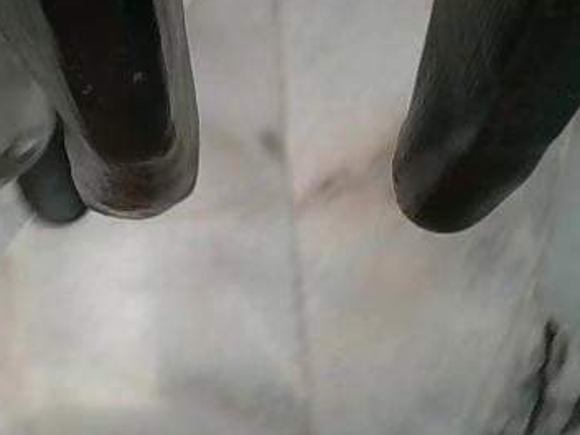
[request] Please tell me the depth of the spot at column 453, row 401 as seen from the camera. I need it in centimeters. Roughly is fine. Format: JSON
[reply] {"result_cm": 65}
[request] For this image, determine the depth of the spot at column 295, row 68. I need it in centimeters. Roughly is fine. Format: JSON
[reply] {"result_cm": 66}
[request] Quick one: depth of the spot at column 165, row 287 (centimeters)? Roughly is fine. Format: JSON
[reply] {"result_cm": 62}
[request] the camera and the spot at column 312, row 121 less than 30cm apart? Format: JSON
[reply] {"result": false}
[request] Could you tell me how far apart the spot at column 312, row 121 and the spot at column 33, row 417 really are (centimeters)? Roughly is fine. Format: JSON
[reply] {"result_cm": 37}
